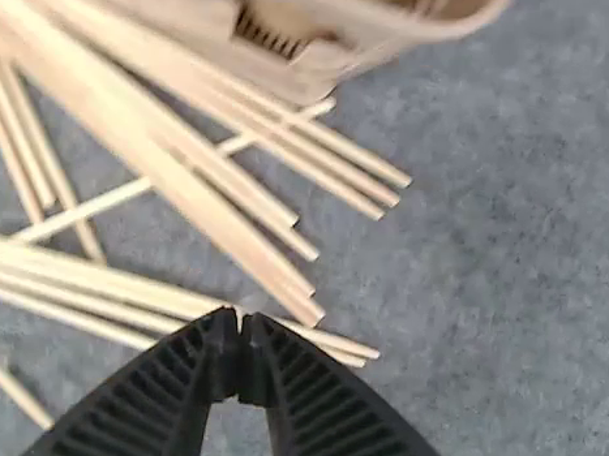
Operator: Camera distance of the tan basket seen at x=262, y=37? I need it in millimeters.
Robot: 201 millimeters
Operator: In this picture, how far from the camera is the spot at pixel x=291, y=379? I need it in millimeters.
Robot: 111 millimeters
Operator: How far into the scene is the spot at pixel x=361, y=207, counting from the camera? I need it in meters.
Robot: 0.284 meters
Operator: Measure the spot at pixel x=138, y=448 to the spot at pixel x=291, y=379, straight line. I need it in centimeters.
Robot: 3.2 centimeters
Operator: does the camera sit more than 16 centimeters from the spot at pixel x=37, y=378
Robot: Yes
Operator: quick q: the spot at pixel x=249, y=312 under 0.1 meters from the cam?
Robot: No
